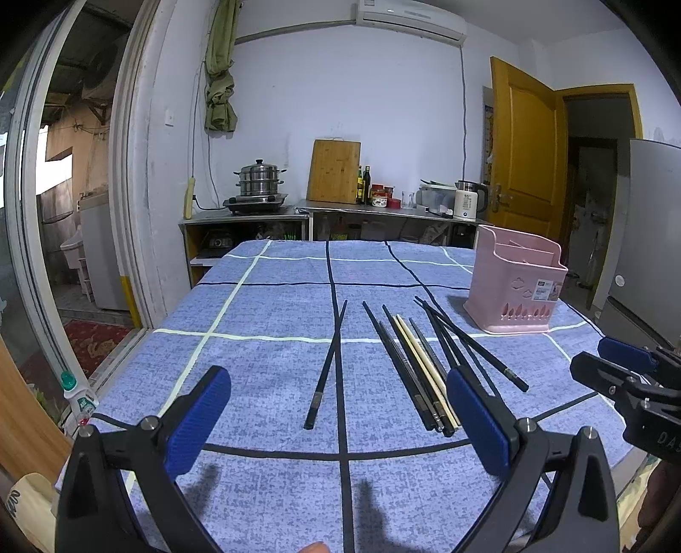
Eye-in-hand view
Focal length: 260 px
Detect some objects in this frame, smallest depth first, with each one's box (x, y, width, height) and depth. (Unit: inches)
- black chopstick: [382, 305, 73, 132]; 7.3 in
- beige chopstick: [395, 314, 66, 116]; 7.7 in
- black chopstick: [303, 300, 45, 130]; 7.7 in
- black chopstick: [363, 302, 79, 129]; 8.3 in
- black chopstick: [416, 296, 113, 96]; 10.5 in
- pink plastic utensil holder: [464, 225, 103, 109]; 11.4 in
- white electric kettle: [453, 180, 36, 40]; 51.2 in
- silver steamer pot: [234, 159, 52, 38]; 52.4 in
- wooden cutting board: [306, 140, 55, 64]; 62.4 in

